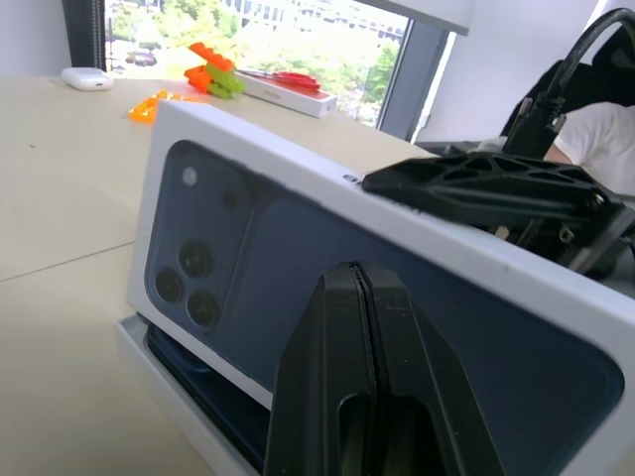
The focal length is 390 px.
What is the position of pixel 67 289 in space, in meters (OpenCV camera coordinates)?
(-0.135, 0.025, 0.208)

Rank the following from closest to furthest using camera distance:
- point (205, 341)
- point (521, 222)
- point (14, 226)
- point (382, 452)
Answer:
point (382, 452) → point (521, 222) → point (205, 341) → point (14, 226)

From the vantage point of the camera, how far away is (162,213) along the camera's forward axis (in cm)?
15.1

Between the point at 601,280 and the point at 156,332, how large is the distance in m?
0.18

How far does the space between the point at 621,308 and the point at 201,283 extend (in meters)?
0.14

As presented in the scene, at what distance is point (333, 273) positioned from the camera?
0.09m

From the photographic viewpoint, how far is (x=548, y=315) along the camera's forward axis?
0.10 m

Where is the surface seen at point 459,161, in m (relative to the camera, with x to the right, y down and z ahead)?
(0.048, -0.027, 0.131)

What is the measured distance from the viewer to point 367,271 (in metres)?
0.09

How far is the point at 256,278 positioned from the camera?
0.462 ft

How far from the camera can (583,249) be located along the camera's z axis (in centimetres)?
13.4

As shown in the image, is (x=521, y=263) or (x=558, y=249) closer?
(x=521, y=263)

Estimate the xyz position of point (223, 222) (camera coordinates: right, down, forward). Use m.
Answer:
(-0.034, -0.007, 0.140)

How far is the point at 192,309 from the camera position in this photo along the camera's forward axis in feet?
0.53

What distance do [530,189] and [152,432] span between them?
0.17 metres

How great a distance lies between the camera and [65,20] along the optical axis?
0.68 metres

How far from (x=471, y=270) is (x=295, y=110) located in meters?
0.60

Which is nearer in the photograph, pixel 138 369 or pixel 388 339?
pixel 388 339

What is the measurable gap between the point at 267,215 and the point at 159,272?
0.06m

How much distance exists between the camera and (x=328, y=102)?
68.0 cm

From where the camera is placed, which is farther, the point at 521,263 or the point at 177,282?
the point at 177,282

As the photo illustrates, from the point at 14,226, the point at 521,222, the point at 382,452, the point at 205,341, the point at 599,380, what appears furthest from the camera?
the point at 14,226

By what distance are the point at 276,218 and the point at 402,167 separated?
0.04 m
